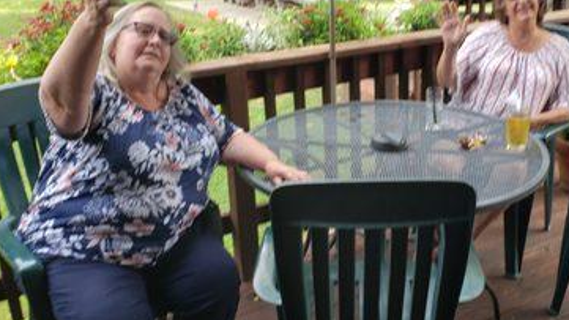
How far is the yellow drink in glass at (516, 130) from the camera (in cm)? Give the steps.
Edges: (518, 114), (518, 151)
True size ~ 11.3 cm
Size in pixels = 151 - 114 = 37 px
Focal length ~ 620 px
Depth = focal length * true size / size in pixels = 620 * 11.3 / 37 = 189.4 cm
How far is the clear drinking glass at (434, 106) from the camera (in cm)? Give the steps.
Edges: (434, 87), (434, 131)
True size ~ 15.1 cm
Size in pixels = 131 - 87 = 44 px
Depth = focal length * true size / size in pixels = 620 * 15.1 / 44 = 212.8 cm
